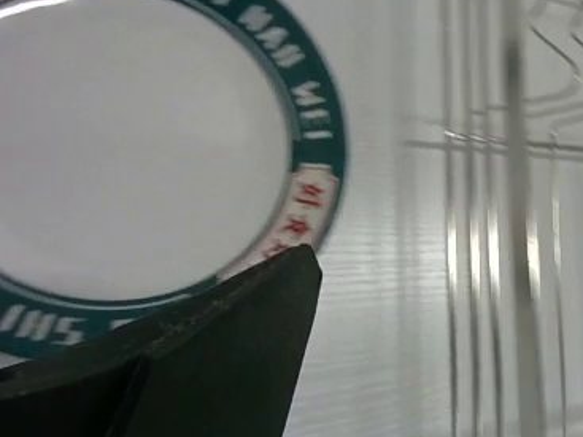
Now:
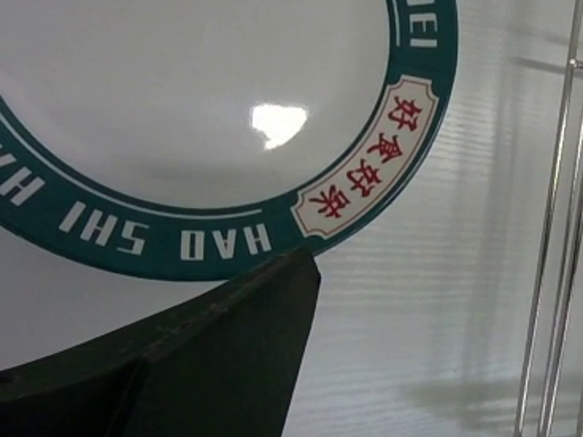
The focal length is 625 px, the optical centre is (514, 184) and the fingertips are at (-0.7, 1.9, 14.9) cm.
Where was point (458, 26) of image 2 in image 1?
[348, 118]
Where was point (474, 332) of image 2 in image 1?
[402, 391]
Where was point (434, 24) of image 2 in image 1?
[326, 119]
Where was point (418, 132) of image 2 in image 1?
[324, 209]
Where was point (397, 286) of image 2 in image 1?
[326, 354]
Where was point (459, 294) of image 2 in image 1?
[386, 354]
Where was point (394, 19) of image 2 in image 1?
[290, 119]
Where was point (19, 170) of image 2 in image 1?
out of view
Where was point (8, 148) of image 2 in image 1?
out of view
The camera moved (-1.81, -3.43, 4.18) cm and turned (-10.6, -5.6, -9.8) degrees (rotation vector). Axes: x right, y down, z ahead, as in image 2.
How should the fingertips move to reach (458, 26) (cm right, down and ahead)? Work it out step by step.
Match in image 1: (348, 118)
Lens distortion: small
With the camera's turn undone = (348, 118) rotated by (10.6, 5.6, 9.8) degrees = (430, -23)
Parallax in y = -23 − 26 = -49 px
Pixels from centre = -23 − 184 = -207 px
Depth = (focal length × move down − pixels from centre × move ahead) ÷ parallax = (625 × (-3.43) − (-207) × 4.18) ÷ (-49) = (-2143.75 − (-865.26)) ÷ (-49) = -1278.49 ÷ (-49) = 26.1 cm
Right of the camera = (x − centre x) × depth ÷ focal length = (458 − 514) × 26.1 ÷ 625 = -2.3 cm
Down from the camera = (y − centre y) × depth ÷ focal length = (26 − 184) × 26.1 ÷ 625 = -6.6 cm
Offset = (right, down, depth) − fingertips = (-2.3, -6.6, 26.1) − (-0.7, 1.9, 14.9) = (-1.6, -8.5, 11.2) cm
Is that point where the fingertips would close? no
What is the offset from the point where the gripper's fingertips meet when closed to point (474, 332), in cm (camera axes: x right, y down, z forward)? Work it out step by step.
Match in image 1: (402, 391)
Lens distortion: small
With the camera's turn undone = (402, 391) rotated by (10.6, 5.6, 9.8) degrees = (445, 252)
Parallax in y = 252 − 332 = -80 px
Pixels from centre = 252 − 184 = 68 px
Depth = (focal length × move down − pixels from centre × move ahead) ÷ parallax = (625 × (-3.43) − 68 × 4.18) ÷ (-80) = (-2143.75 − 284.24) ÷ (-80) = -2427.99 ÷ (-80) = 30.3 cm
Right of the camera = (x − centre x) × depth ÷ focal length = (474 − 514) × 30.3 ÷ 625 = -1.9 cm
Down from the camera = (y − centre y) × depth ÷ focal length = (332 − 184) × 30.3 ÷ 625 = 7.2 cm
Offset = (right, down, depth) − fingertips = (-1.9, 7.2, 30.3) − (-0.7, 1.9, 14.9) = (-1.2, 5.3, 15.4) cm
Is that point where the fingertips would close? no
